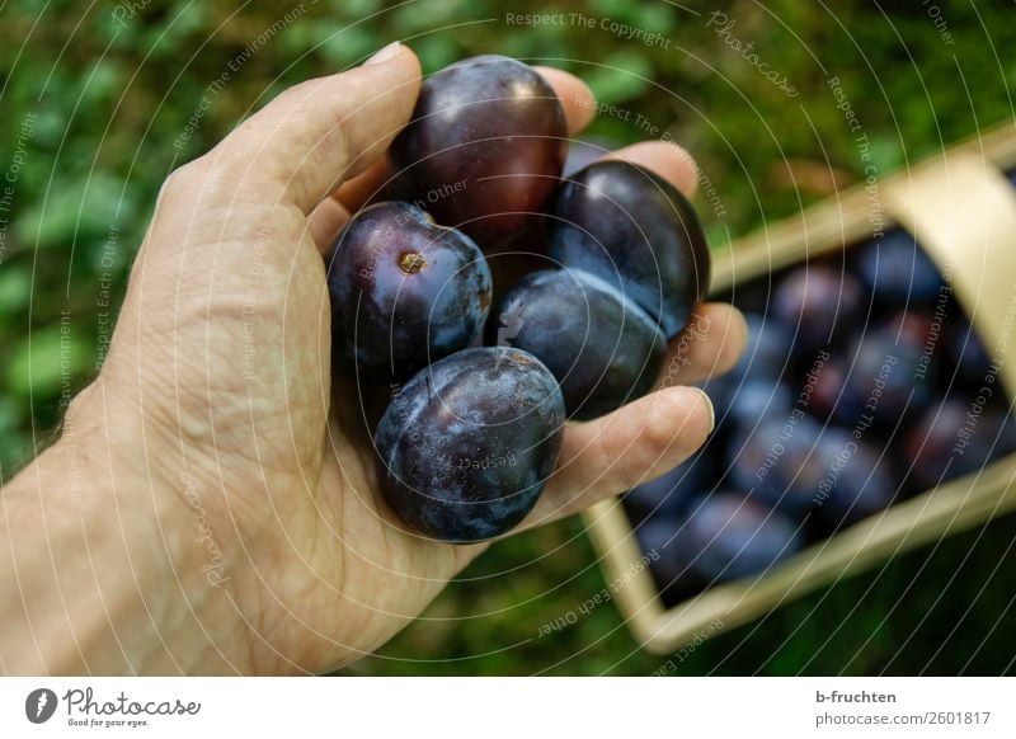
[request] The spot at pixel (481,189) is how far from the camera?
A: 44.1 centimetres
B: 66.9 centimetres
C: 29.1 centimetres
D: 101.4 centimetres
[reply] C: 29.1 centimetres
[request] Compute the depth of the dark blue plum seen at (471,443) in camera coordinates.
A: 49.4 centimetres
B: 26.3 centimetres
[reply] B: 26.3 centimetres
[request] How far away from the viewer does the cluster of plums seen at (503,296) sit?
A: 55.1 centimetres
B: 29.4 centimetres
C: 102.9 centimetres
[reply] B: 29.4 centimetres
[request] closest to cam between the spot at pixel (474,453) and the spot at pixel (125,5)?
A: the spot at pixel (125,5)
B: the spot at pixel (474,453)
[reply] B: the spot at pixel (474,453)
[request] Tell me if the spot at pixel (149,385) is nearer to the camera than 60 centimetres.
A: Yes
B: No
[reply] A: Yes
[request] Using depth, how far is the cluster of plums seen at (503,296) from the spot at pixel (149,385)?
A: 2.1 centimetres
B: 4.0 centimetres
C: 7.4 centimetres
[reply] C: 7.4 centimetres
